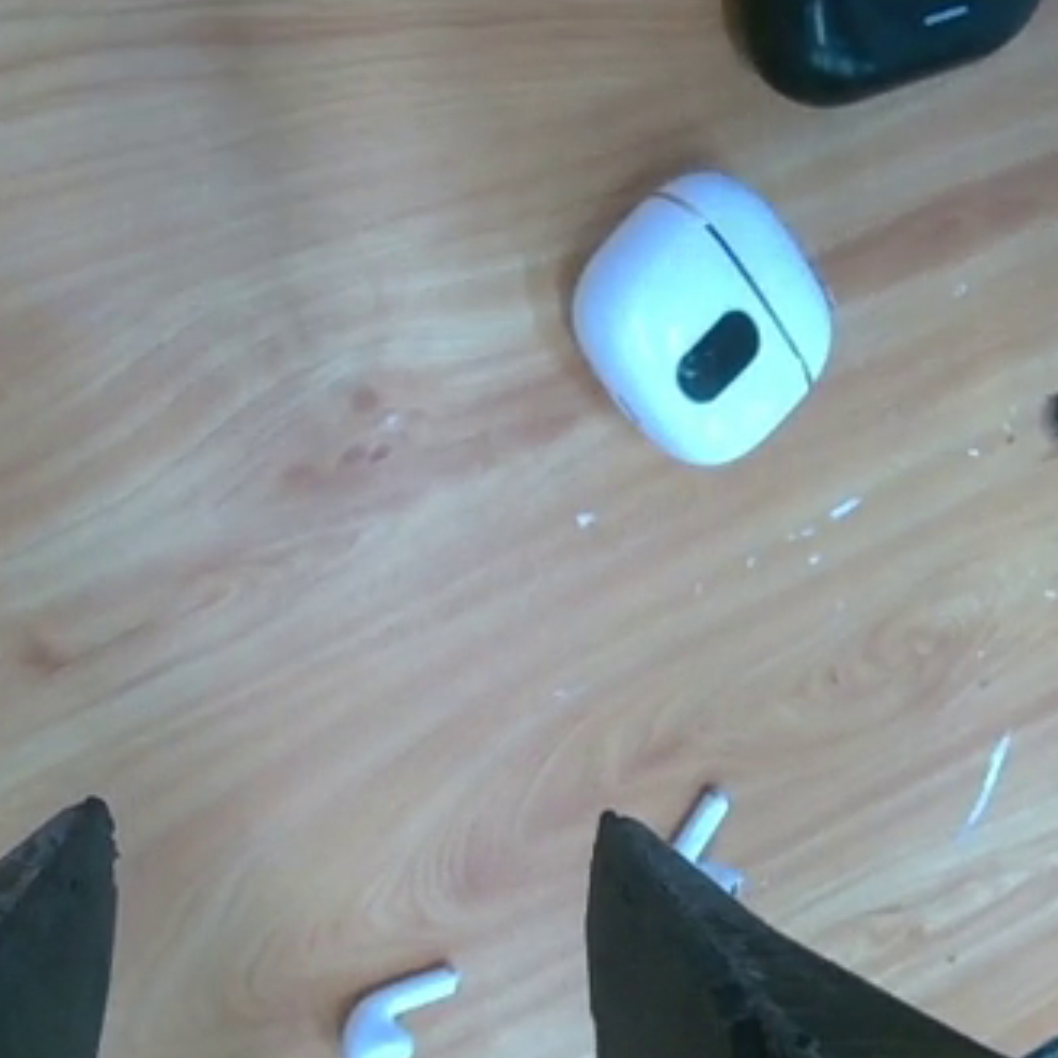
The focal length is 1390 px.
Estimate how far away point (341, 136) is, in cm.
24.6
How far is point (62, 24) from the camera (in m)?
0.222
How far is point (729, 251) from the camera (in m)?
0.258
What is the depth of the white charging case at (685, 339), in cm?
26.1
